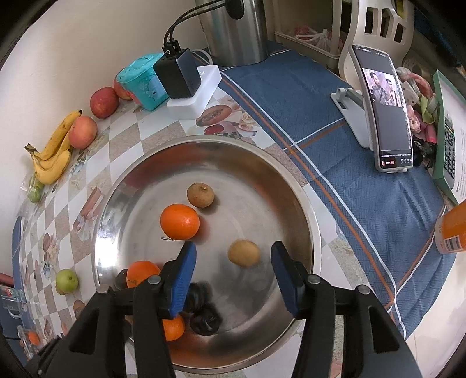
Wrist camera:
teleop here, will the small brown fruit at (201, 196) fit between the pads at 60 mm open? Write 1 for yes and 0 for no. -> 1
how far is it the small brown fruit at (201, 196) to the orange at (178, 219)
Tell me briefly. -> I'd say 32 mm.
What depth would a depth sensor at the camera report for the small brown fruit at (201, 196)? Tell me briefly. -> The small brown fruit at (201, 196) sits about 165 mm away.
